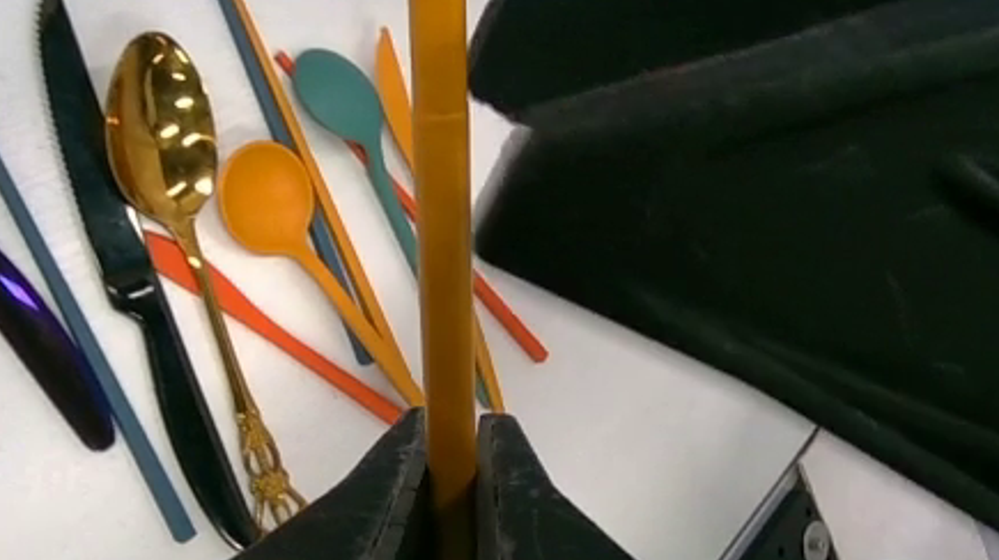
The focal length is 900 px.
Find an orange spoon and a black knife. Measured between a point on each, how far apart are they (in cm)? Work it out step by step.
Orange spoon: at (265, 189), depth: about 34.3 cm
Black knife: at (132, 290), depth: about 31.6 cm
Offset in the image plane: about 5.7 cm
Depth offset = 34.3 - 31.6 = 2.7 cm
Total distance = sqrt(offset in the image plane^2 + depth offset^2) = sqrt(5.7^2 + 2.7^2) = 6.3 cm
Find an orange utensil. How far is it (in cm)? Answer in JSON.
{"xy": [168, 258], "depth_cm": 32.6}
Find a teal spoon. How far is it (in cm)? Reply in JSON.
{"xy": [336, 95], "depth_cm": 37.1}
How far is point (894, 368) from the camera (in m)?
0.075
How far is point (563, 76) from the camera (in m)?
0.099
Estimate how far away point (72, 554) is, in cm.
29.9
